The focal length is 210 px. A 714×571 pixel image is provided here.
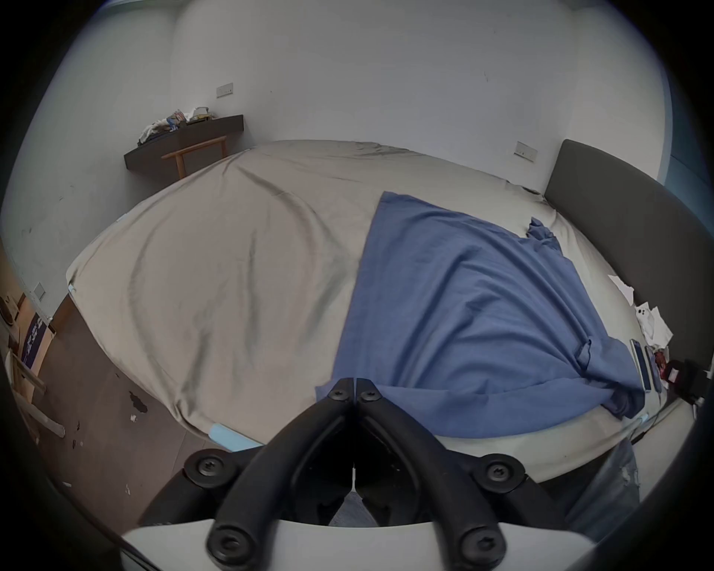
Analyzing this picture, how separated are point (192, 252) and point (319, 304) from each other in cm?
25.8

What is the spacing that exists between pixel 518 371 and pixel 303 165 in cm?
79.7

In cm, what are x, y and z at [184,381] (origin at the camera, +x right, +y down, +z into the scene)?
(-16.8, 9.3, 14.7)

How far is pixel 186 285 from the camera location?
0.236 meters

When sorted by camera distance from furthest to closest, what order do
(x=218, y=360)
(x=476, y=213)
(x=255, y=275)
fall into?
(x=476, y=213) > (x=255, y=275) > (x=218, y=360)

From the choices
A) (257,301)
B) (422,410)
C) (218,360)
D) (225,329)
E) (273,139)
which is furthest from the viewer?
(273,139)

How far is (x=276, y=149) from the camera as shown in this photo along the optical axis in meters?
0.922

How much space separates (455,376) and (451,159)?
1.402 meters

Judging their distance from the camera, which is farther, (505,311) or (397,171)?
(397,171)

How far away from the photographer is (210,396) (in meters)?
0.147

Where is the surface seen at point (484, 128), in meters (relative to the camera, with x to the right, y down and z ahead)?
(0.793, -0.985, 0.919)

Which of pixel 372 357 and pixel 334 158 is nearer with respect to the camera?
pixel 372 357

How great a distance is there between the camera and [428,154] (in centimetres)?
113.9

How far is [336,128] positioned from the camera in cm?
113.0

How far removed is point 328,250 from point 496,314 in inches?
9.91

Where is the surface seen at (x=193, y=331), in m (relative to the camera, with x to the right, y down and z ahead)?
(-0.186, 0.051, 0.191)

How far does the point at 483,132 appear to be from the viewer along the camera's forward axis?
940 millimetres

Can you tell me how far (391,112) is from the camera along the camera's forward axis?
1.002m

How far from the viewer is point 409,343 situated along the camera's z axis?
0.677 ft

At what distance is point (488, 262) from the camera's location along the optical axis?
31.9cm

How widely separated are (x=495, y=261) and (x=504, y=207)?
45.7cm

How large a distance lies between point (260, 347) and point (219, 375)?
0.052m

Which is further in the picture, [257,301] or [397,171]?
[397,171]
